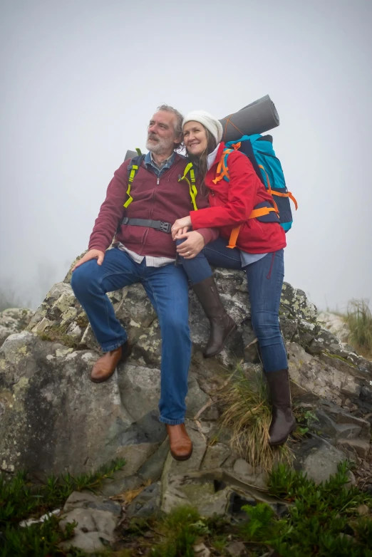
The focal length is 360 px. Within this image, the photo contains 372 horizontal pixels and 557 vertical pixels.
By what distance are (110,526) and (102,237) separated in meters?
3.12

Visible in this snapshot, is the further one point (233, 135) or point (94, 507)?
point (233, 135)

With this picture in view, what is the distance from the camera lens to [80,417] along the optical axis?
13.8 ft

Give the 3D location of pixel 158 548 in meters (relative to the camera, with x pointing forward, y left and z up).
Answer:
(2.96, 0.22, -2.20)

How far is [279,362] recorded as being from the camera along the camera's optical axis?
4.30 metres

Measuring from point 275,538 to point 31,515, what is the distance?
88.5 inches

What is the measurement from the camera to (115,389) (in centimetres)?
438

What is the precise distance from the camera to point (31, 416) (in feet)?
13.8

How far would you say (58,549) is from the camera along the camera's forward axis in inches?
114

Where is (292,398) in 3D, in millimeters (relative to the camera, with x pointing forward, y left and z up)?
(4863, -1427, -1608)

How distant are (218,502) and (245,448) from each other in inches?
29.7

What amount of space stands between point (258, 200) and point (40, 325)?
3.81 meters

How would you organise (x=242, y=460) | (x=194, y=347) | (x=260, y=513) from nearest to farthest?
(x=260, y=513), (x=242, y=460), (x=194, y=347)

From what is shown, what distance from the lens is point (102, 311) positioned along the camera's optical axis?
436 centimetres

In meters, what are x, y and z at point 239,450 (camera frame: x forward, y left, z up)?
(4.07, -0.60, -1.93)

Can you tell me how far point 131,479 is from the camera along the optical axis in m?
3.91

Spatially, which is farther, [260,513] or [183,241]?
[183,241]

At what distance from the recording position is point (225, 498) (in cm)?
350

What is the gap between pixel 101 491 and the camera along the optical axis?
3.74 metres

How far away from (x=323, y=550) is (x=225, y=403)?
1.85 m

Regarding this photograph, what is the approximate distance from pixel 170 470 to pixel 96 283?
7.22ft

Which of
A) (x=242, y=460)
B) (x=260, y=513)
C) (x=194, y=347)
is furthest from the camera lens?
(x=194, y=347)

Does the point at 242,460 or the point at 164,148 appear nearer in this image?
the point at 242,460
